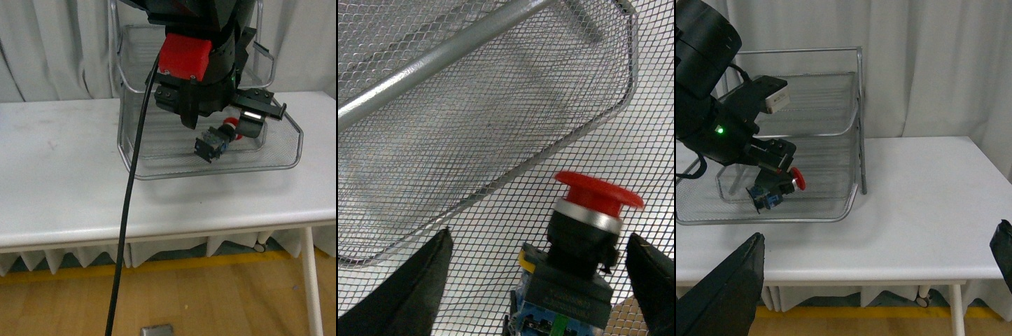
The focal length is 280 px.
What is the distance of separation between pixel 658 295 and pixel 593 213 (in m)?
0.032

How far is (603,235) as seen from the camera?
0.098 metres

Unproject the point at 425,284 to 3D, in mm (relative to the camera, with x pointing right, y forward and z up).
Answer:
(-23, 78, -33)

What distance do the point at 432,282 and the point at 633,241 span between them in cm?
6.6

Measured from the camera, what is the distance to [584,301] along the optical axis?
0.095 metres

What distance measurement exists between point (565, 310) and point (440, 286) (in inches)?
1.70

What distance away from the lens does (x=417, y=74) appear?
10.7 centimetres

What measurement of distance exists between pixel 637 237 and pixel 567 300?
3.2 cm

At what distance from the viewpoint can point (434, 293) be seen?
3.38 inches

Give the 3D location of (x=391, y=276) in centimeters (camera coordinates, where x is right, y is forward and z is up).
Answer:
(-3.1, 7.5, -2.9)

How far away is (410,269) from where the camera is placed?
0.077 meters

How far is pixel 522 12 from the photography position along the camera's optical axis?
0.342ft

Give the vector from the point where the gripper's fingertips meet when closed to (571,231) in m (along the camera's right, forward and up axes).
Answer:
(0.014, 0.000, 0.000)

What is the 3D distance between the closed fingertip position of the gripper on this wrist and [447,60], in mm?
72

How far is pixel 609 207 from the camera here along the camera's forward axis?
0.100m

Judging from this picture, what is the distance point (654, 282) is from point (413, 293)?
0.068 m

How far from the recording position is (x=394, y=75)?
0.348ft

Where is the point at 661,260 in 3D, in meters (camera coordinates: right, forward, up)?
(0.046, 0.082, -0.028)

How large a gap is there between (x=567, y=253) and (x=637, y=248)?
24 millimetres

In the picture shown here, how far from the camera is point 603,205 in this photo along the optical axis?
0.100 metres
